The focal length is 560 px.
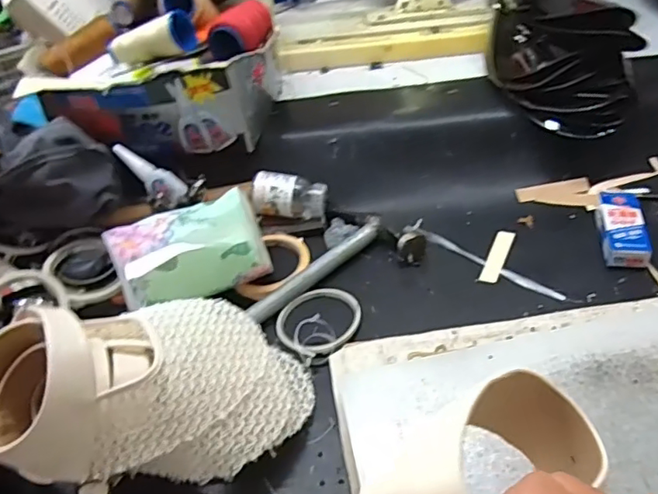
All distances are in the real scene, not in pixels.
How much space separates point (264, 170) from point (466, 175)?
0.249 metres

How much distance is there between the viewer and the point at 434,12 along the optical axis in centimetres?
89.5

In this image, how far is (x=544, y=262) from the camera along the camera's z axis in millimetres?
598

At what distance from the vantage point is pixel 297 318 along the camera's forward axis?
22.52 inches

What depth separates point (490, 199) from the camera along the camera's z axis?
681 millimetres

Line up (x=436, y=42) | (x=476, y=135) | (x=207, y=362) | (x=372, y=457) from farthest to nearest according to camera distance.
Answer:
(x=436, y=42) > (x=476, y=135) > (x=207, y=362) > (x=372, y=457)

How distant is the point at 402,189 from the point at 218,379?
1.181ft

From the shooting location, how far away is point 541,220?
649mm

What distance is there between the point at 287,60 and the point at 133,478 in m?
0.610

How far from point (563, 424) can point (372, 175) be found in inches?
17.70

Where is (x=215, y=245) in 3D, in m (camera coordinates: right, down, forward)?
(-0.111, -0.001, 0.553)

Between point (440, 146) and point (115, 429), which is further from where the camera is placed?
point (440, 146)

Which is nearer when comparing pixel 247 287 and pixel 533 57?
pixel 247 287

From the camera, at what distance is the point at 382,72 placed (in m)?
0.836

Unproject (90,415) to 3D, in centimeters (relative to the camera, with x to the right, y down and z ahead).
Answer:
(-17.0, 12.1, 39.9)

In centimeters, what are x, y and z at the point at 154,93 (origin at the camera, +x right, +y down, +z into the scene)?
(-19.1, -16.7, 63.4)

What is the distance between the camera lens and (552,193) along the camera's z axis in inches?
26.41

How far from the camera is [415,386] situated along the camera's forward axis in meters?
0.445

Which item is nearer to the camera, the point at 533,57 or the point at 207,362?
the point at 207,362

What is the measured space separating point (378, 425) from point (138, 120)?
45.5cm

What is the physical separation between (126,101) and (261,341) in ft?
1.093

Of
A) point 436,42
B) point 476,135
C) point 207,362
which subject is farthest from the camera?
point 436,42

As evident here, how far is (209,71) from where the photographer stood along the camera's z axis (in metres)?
0.628
